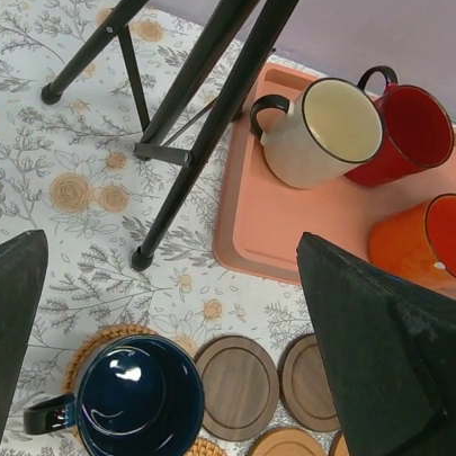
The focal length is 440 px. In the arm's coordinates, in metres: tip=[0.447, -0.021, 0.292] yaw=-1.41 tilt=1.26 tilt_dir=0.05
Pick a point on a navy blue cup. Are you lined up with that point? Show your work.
Navy blue cup: at (134, 404)
Where the gripper would land if lowered straight down: (79, 313)
Offset right in the picture ≈ 0.049 m
Offset up in the picture ≈ -0.074 m
Picture right, in the arm's axes = (cos(yaw), sin(yaw)) = (cos(-1.41), sin(-1.41)) = (0.160, -0.987)
Picture up, in the arm's axes = (-sin(yaw), cos(yaw)) = (0.987, 0.160)
Move = offset right · picture right + offset up · picture up = 0.049 · (0.160, -0.987) + (-0.074) · (0.987, 0.160) = (-0.065, -0.060) m
Target = tip + move = (0.447, -0.021) + (-0.065, -0.060) = (0.382, -0.081) m
Length of the move = √((-0.065)² + (-0.060)²) = 0.088 m
Lined up (within 0.02 m)? 0.088 ≥ 0.02, so no
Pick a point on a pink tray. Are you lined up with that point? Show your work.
Pink tray: at (265, 214)
Where the gripper would land if lowered straight down: (79, 313)
Offset right in the picture ≈ 0.177 m
Offset up in the picture ≈ 0.102 m
Picture right, in the arm's axes = (cos(yaw), sin(yaw)) = (cos(-1.41), sin(-1.41)) = (0.160, -0.987)
Picture up, in the arm's axes = (-sin(yaw), cos(yaw)) = (0.987, 0.160)
Move = offset right · picture right + offset up · picture up = 0.177 · (0.160, -0.987) + 0.102 · (0.987, 0.160) = (0.129, -0.158) m
Target = tip + move = (0.447, -0.021) + (0.129, -0.158) = (0.576, -0.179) m
Length of the move = √(0.129² + (-0.158)²) = 0.204 m
Lined up (within 0.02 m)? 0.204 ≥ 0.02, so no
